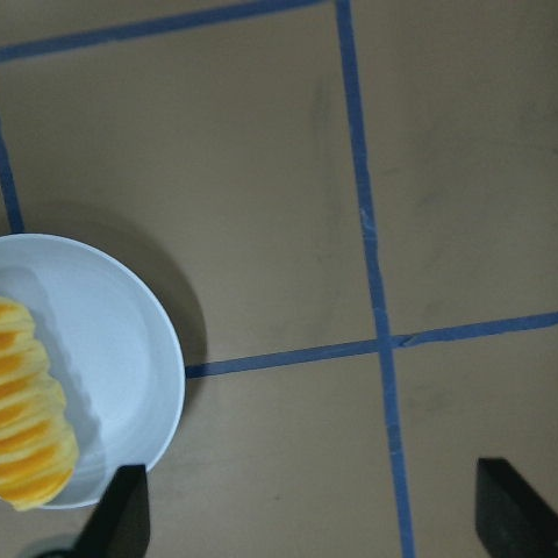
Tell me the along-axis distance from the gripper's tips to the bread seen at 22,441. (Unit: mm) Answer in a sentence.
The fingertips would draw level with the bread seen at 22,441 after a forward move of 192 mm.
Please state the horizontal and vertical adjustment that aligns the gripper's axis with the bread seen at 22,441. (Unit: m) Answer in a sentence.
The sideways and vertical offset from the gripper's axis to the bread seen at 22,441 is 0.176 m to the left and 0.072 m down.
